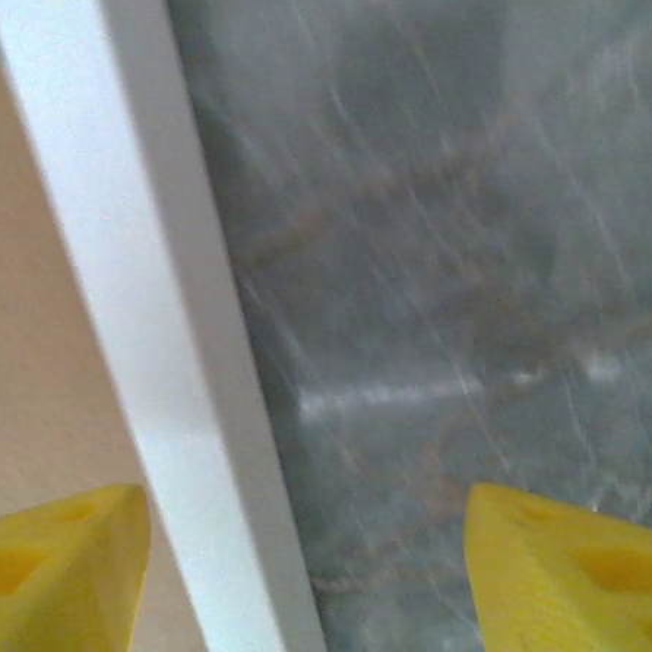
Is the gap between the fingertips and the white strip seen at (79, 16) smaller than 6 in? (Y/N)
Y.
